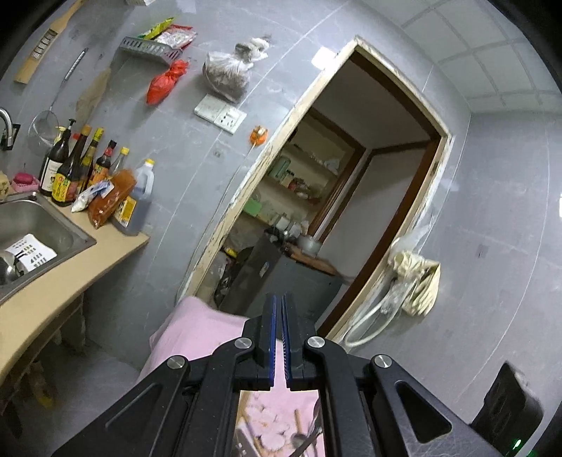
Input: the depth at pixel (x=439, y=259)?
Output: 78.5cm
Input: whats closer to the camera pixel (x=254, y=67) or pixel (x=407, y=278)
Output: Pixel (x=254, y=67)
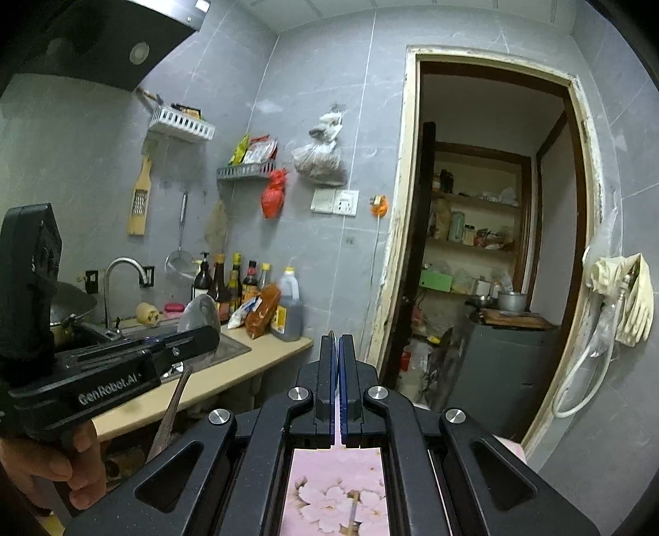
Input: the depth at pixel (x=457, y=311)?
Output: 190.0cm
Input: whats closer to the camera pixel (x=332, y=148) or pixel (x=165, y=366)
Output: Pixel (x=165, y=366)
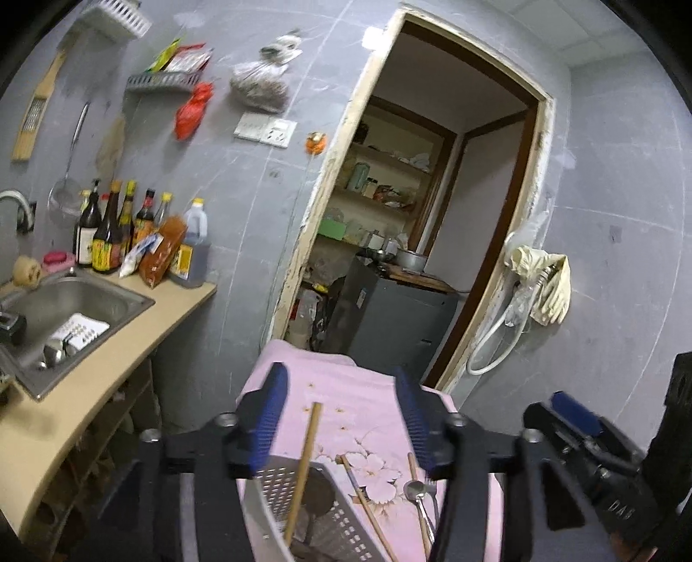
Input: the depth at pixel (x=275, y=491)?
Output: 17.5cm
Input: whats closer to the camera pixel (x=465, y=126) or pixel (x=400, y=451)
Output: Pixel (x=400, y=451)
